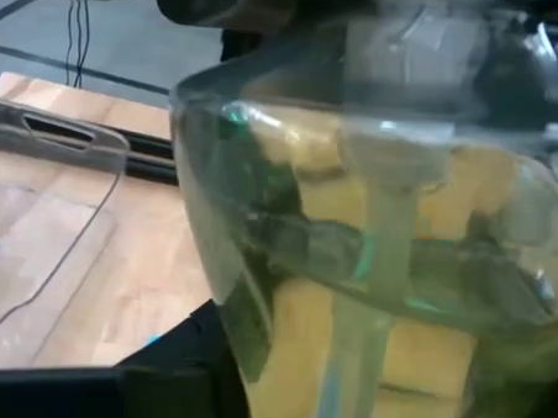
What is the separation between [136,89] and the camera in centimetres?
220.8

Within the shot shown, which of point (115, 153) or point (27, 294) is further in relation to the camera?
point (115, 153)

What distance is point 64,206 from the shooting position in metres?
0.47

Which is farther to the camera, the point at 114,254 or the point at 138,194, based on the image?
the point at 138,194

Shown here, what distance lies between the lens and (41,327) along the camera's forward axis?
364 millimetres

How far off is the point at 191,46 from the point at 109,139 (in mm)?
2470

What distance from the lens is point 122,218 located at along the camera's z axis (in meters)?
0.47

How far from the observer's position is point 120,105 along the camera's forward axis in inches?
24.60

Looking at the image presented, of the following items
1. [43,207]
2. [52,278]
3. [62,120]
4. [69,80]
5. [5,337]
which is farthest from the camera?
[69,80]

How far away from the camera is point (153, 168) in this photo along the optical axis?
53.5cm

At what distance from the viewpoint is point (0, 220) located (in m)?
0.43

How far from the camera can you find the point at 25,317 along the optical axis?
36.7 cm

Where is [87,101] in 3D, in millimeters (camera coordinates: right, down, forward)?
(-286, -161, 610)

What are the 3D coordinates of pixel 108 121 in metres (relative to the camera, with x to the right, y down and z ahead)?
(-0.245, -0.126, 0.588)

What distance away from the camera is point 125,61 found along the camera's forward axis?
7.823 feet

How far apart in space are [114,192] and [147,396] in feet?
1.63

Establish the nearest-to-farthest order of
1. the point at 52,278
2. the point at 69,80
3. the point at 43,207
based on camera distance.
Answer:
the point at 52,278 < the point at 43,207 < the point at 69,80

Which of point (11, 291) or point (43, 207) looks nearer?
point (11, 291)

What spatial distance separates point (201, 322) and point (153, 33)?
119.13 inches

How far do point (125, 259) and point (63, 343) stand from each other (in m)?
0.10

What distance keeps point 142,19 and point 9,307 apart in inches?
115.89

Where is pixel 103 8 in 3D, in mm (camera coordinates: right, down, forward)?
(-1205, -1385, 2795)

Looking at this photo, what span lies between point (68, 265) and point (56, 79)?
79.09 inches
